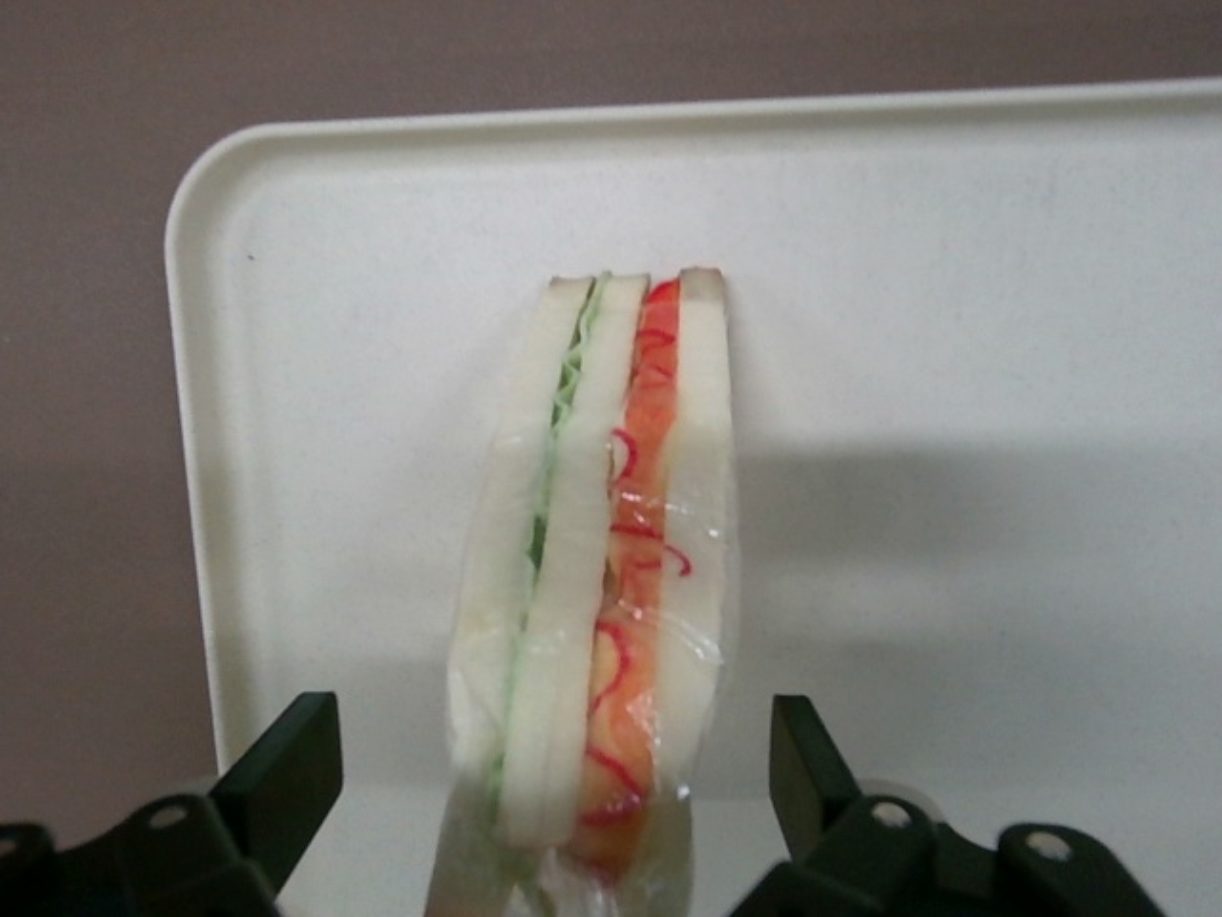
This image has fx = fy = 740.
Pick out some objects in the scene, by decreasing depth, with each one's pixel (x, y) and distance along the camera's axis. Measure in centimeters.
white tray: [976, 339], 19.1 cm
wrapped sandwich: [587, 660], 12.8 cm

